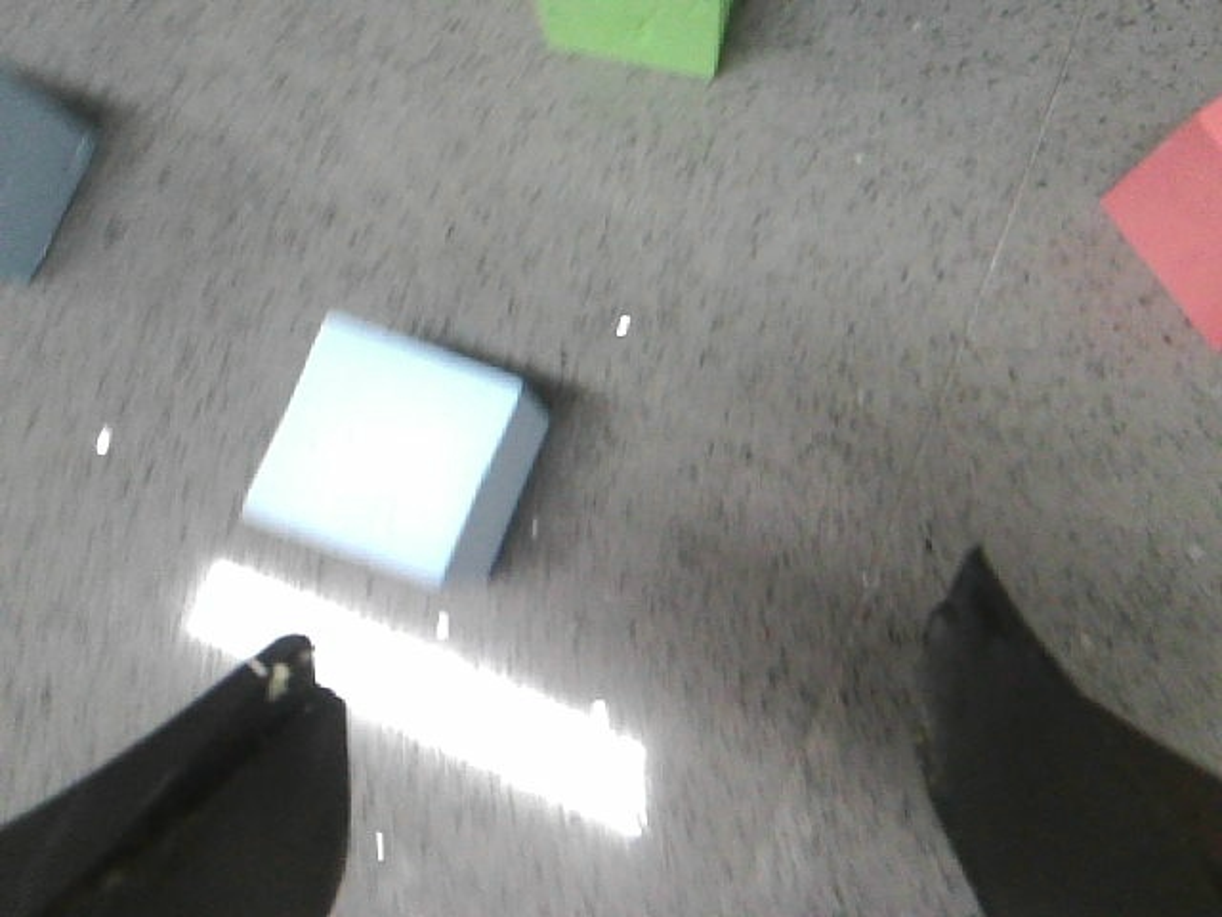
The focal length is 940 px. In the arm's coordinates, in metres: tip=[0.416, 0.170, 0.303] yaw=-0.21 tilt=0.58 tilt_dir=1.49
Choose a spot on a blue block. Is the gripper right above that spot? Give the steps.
Blue block: at (405, 444)
Where the gripper would land: (675, 661)
Offset right in the image ≈ -0.068 m
Offset up in the image ≈ 0.059 m
Image right, in the arm's axes = (cos(yaw), sin(yaw)) = (cos(-0.21), sin(-0.21)) = (0.978, -0.208)
Image up, in the arm's axes = (-sin(yaw), cos(yaw)) = (0.208, 0.978)
Move = offset right × image right + offset up × image up = -0.068 × (0.978, -0.208) + 0.059 × (0.208, 0.978) = (-0.054, 0.072) m
New position = tip + move = (0.416, 0.170) + (-0.054, 0.072) = (0.362, 0.242) m
Distance to move = √((-0.054)² + 0.072²) = 0.090 m
Lined up (within 0.02 m)? 0.090 ≥ 0.02, so no
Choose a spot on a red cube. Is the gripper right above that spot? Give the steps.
Red cube: at (1165, 205)
Where the gripper would land: (675, 661)
Offset right in the image ≈ 0.152 m
Offset up in the image ≈ 0.131 m
Image right, in the arm's axes = (cos(yaw), sin(yaw)) = (cos(-0.21), sin(-0.21)) = (0.978, -0.208)
Image up, in the arm's axes = (-sin(yaw), cos(yaw)) = (0.208, 0.978)
Move = offset right × image right + offset up × image up = 0.152 × (0.978, -0.208) + 0.131 × (0.208, 0.978) = (0.176, 0.097) m
New position = tip + move = (0.416, 0.170) + (0.176, 0.097) = (0.592, 0.267) m
Distance to move = √(0.176² + 0.097²) = 0.201 m
Lined up (within 0.02 m)? 0.201 ≥ 0.02, so no
